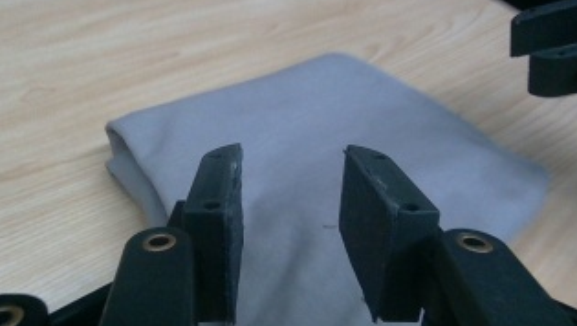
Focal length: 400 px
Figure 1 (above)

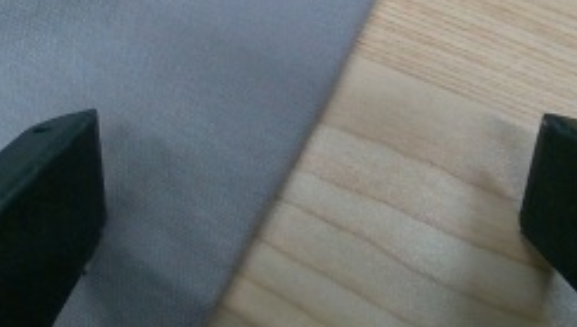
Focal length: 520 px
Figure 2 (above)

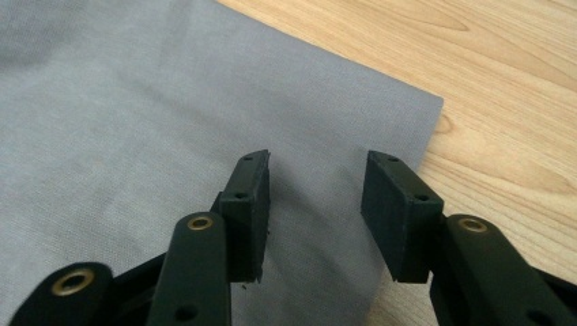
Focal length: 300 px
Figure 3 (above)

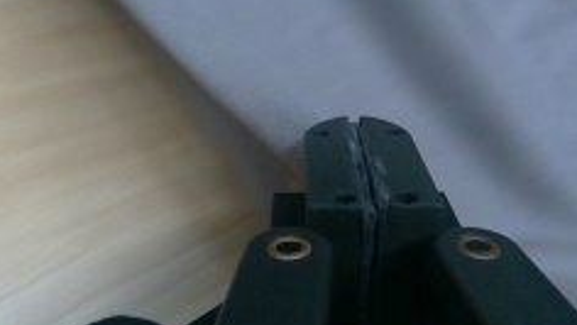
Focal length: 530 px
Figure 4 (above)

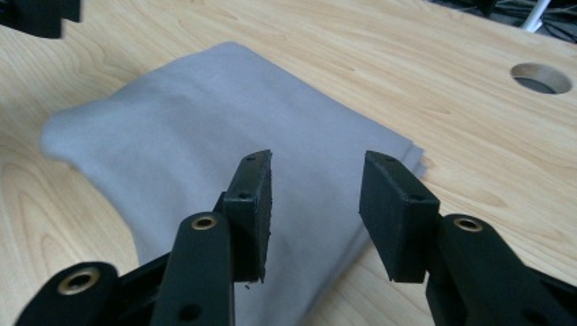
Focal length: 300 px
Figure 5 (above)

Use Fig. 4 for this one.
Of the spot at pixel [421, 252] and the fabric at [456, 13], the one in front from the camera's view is the spot at pixel [421, 252].
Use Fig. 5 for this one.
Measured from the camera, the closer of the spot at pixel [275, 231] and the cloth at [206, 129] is the spot at pixel [275, 231].
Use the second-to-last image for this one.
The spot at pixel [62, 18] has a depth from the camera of 201 millimetres.
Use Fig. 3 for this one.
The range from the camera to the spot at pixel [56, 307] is 49 millimetres.
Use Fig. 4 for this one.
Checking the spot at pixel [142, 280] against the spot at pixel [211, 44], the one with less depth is the spot at pixel [142, 280].
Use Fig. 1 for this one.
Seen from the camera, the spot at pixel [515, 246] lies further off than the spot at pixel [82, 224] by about 53 millimetres.
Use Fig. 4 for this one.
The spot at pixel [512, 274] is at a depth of 67 millimetres.
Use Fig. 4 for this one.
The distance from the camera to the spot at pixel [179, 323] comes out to 147 millimetres.
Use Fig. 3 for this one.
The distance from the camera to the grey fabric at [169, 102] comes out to 120 millimetres.
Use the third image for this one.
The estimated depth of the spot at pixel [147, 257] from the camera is 91 millimetres.
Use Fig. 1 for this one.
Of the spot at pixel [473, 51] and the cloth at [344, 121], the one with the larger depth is the spot at pixel [473, 51].
